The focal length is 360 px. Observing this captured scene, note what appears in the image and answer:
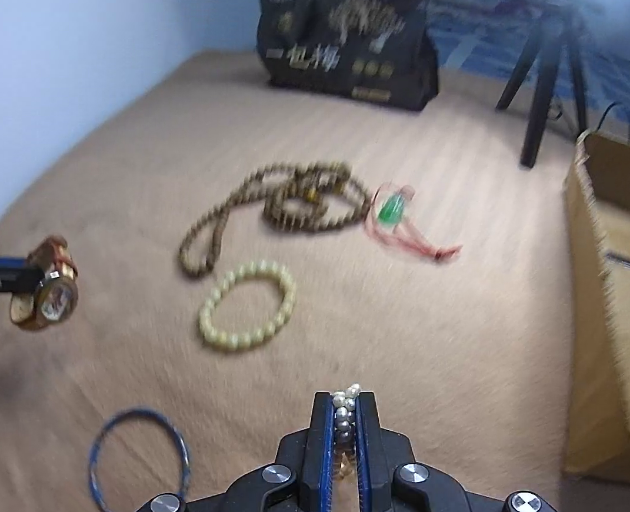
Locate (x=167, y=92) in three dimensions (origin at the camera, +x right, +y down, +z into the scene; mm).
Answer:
(-250, -282, 534)

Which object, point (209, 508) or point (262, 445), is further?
point (262, 445)

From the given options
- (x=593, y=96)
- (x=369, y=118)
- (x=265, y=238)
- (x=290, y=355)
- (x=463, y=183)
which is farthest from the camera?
(x=593, y=96)

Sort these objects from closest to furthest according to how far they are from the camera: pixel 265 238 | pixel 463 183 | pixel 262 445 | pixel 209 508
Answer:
pixel 209 508 < pixel 262 445 < pixel 265 238 < pixel 463 183

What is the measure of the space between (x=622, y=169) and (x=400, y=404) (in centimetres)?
27.7

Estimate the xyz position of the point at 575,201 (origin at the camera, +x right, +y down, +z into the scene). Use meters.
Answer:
(0.182, -0.046, 0.207)

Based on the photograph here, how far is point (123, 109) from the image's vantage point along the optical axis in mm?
533

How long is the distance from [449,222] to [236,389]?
183mm

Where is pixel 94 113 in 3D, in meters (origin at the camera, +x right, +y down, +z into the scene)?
(-0.369, -0.250, 0.492)

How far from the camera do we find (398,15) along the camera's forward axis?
1.054 feet

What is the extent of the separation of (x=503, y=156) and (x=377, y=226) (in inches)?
6.65

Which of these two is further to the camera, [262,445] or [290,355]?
[290,355]

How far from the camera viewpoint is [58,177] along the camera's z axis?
1.339 feet

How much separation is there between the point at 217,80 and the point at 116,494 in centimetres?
57.0

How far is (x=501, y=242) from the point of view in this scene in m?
0.230

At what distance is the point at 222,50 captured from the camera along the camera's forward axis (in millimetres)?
629

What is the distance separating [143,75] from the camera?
54.8 centimetres

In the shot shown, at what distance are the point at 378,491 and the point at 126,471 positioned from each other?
0.166 meters

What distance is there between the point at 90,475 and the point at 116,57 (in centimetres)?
61.0

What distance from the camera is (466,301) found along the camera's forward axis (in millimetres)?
201

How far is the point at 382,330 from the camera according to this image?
0.196 meters

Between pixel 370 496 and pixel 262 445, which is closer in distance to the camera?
pixel 370 496

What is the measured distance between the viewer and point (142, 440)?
0.167 m
